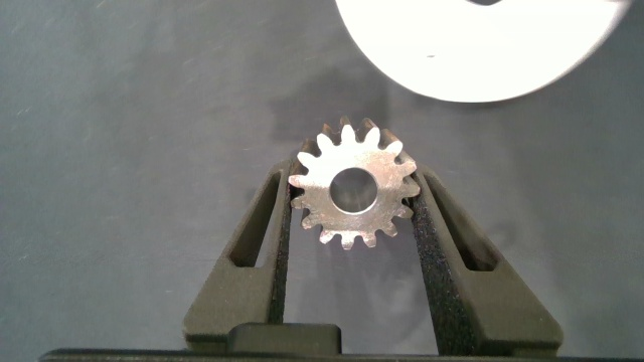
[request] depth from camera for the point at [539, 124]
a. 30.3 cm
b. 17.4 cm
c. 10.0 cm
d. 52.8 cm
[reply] b
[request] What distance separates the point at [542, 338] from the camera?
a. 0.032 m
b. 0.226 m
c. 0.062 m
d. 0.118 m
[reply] c
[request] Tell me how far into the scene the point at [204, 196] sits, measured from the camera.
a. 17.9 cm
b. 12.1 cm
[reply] a
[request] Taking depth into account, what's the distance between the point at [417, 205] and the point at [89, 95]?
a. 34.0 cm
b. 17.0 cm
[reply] b
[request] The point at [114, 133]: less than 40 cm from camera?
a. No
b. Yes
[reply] b
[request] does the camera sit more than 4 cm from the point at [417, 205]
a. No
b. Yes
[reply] b
